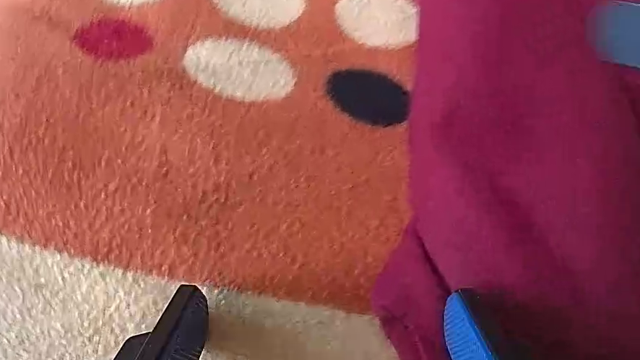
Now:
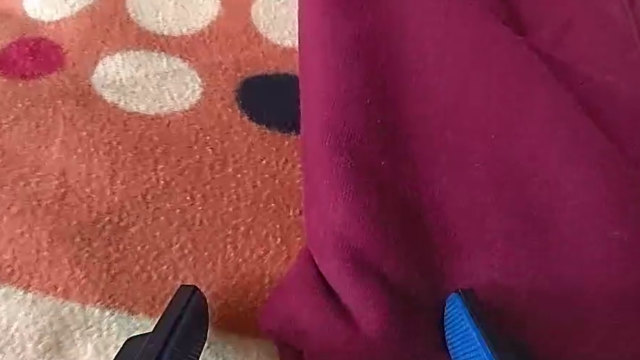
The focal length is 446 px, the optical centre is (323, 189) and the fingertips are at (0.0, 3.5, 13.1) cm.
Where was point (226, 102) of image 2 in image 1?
[319, 93]
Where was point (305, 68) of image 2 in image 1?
[422, 61]
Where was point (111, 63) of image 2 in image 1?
[202, 49]
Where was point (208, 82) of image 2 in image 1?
[300, 74]
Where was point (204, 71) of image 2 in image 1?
[295, 63]
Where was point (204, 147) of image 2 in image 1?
[303, 133]
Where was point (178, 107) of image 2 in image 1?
[273, 95]
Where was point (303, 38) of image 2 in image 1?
[422, 34]
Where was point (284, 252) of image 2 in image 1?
[383, 233]
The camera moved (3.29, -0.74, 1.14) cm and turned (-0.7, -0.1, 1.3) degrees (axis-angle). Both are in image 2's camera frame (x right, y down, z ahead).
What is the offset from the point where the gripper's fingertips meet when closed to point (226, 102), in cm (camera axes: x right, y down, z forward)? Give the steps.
Same point in image 1: (319, 93)
Lens distortion: small
Without the rotation = (319, 93) rotated by (0.7, 0.1, -1.3) degrees = (318, 87)
Parallax in x = 318 - 226 = 92 px
Pixels from centre = 318 - 323 = -5 px
Depth = (focal length * move right - pixels from centre * move ahead) / parallax = (446 * 3.29 - (-5) * 1.14) / 92 = (1467.34 - (-5.7)) / 92 = 1473.04 / 92 = 16.0 cm
Right of the camera: about -3.6 cm
Down from the camera: about -3.3 cm
Offset = (right, down, depth) - fingertips = (-3.6, -3.3, 16.0) - (0.0, 3.5, 13.1) = (-3.6, -6.8, 2.9) cm
Between the fingers? no
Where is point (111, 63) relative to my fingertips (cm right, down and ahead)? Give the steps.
Same point in image 1: (202, 49)
Lens distortion: too large to triangulate
Estimated depth: about 15.1 cm
Right of the camera: about -8.1 cm
Down from the camera: about -4.8 cm
Offset = (right, down, depth) - fingertips = (-8.1, -4.8, 15.1) - (0.0, 3.5, 13.1) = (-8.1, -8.3, 2.0) cm
Between the fingers? no
